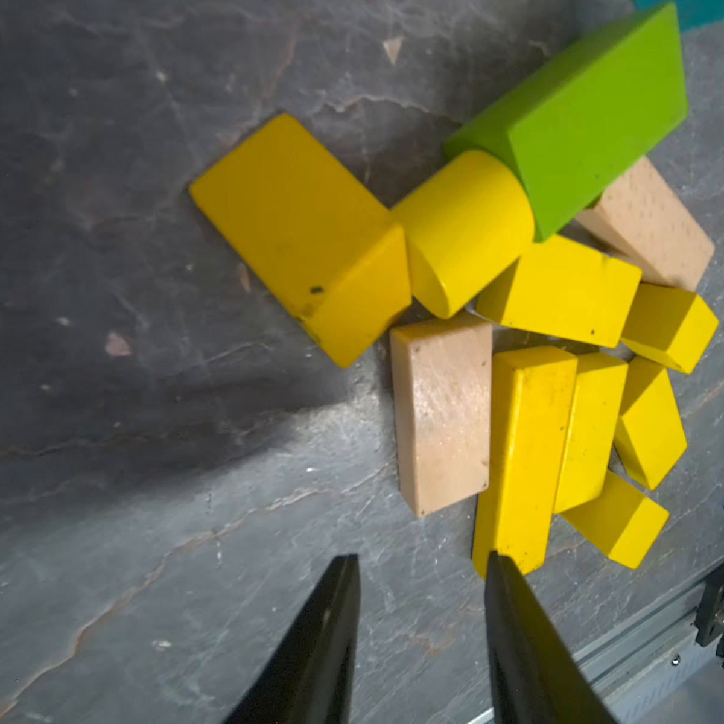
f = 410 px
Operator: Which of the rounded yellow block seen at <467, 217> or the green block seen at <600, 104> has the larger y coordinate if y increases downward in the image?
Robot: The rounded yellow block
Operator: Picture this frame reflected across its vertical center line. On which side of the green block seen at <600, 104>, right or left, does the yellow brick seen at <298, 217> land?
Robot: Right
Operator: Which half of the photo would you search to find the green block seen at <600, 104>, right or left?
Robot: Right
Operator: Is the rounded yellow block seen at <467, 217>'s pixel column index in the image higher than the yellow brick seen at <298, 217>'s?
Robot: Yes
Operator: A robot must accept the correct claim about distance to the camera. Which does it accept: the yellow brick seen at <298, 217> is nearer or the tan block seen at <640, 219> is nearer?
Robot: The yellow brick is nearer
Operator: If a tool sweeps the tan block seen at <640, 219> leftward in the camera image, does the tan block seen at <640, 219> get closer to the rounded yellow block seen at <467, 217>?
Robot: Yes
